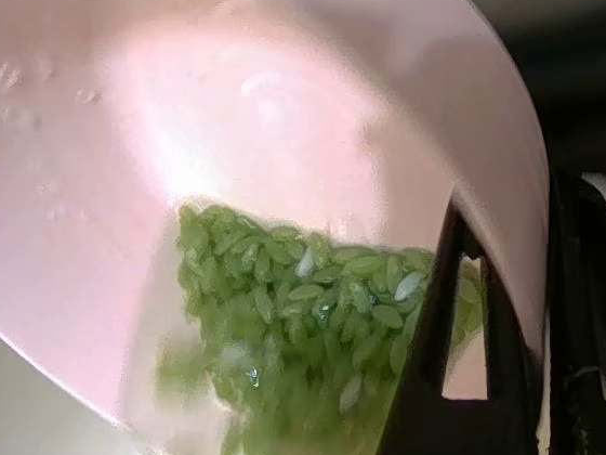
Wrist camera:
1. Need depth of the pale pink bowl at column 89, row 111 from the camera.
17.5 centimeters
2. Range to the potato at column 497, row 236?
I can't see the potato here.
